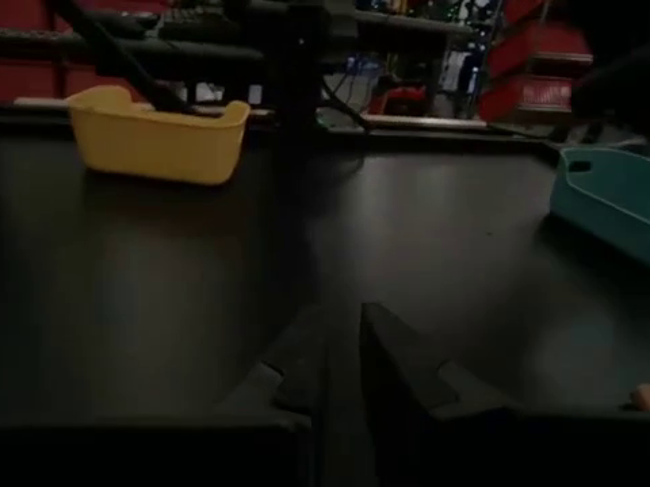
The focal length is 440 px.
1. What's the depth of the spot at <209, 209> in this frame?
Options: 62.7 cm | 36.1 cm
36.1 cm
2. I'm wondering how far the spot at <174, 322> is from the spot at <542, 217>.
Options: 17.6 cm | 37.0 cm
37.0 cm
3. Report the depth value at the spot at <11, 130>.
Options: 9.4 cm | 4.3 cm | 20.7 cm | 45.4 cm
45.4 cm
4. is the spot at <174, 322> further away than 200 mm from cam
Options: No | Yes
Yes
